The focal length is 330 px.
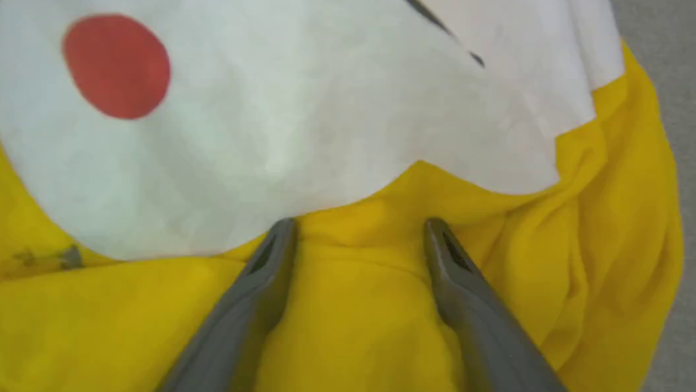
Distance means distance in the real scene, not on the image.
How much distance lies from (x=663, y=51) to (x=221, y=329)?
0.189 m

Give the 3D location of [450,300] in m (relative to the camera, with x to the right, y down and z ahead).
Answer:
(0.025, 0.026, 0.080)

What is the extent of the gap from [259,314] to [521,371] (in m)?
0.056

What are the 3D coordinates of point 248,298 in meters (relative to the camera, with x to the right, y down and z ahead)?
(-0.023, 0.023, 0.077)

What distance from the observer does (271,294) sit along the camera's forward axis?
8.3 centimetres

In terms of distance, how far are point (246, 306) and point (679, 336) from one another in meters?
0.139

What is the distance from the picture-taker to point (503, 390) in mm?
57

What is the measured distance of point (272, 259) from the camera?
89 millimetres

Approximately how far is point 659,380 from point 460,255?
0.086 meters

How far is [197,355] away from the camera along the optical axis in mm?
64

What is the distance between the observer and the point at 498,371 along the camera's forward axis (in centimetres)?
6.0

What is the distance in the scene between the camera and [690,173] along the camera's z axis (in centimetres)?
11.0

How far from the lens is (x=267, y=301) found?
0.267 ft

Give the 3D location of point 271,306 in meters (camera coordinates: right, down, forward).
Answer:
(-0.019, 0.027, 0.083)

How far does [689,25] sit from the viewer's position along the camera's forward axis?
125 millimetres

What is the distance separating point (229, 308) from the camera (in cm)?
7.4
